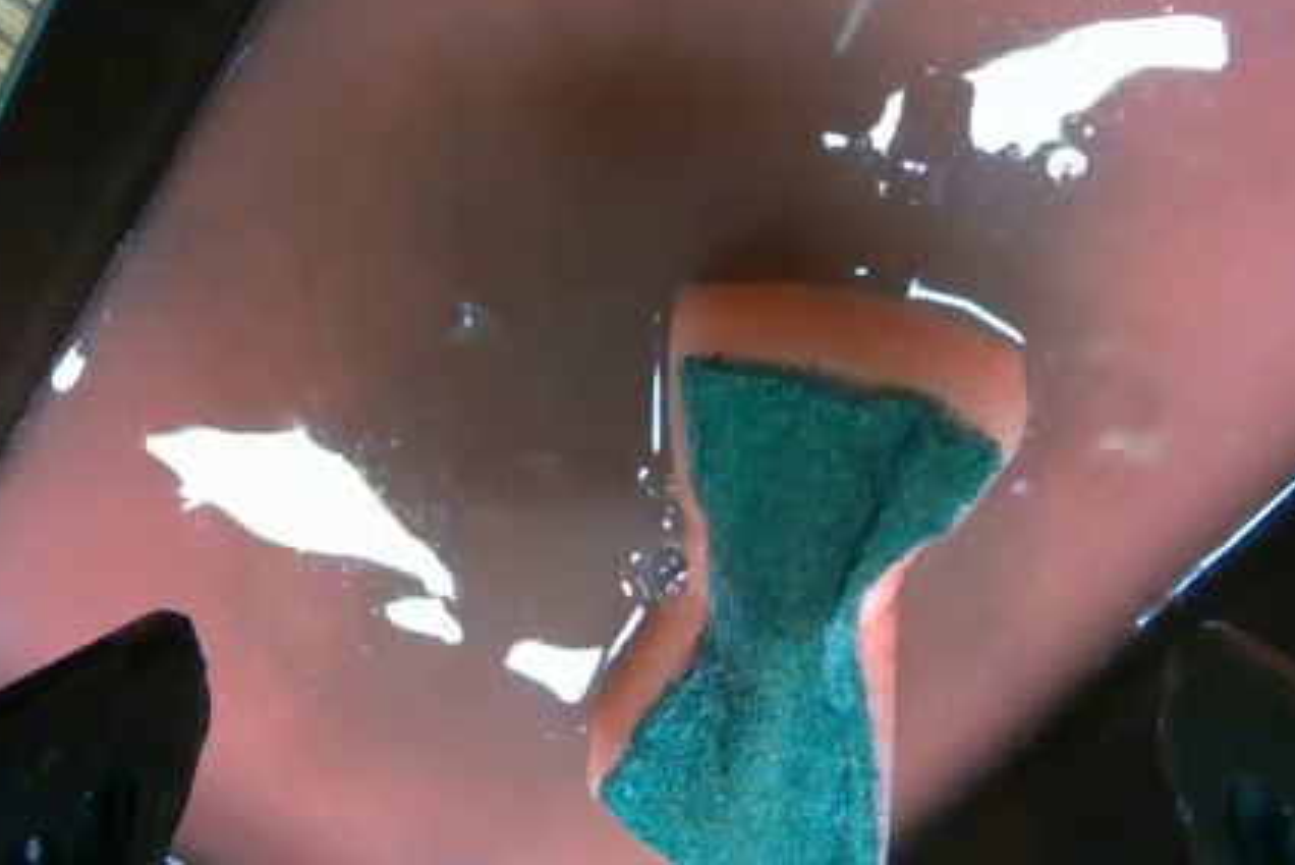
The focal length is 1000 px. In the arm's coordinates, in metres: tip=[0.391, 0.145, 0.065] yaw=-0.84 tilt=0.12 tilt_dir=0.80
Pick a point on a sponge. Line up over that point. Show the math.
Sponge: at (844, 395)
Spot straight below the gripper: (684, 461)
Error right in the picture ≈ 0.021 m
Error up in the picture ≈ 0.011 m
Picture right, in the arm's axes = (cos(yaw), sin(yaw)) = (cos(-0.84), sin(-0.84)) = (0.667, -0.745)
Picture up, in the arm's axes = (-sin(yaw), cos(yaw)) = (0.745, 0.667)
Move = error right × picture right + error up × picture up = 0.021 × (0.667, -0.745) + 0.011 × (0.745, 0.667) = (0.022, -0.008) m
Target = tip + move = (0.391, 0.145) + (0.022, -0.008) = (0.413, 0.137) m
Length of the move = √(0.022² + (-0.008)²) = 0.023 m
Lined up to begin with (within 0.02 m)? 0.023 ≥ 0.02, so no
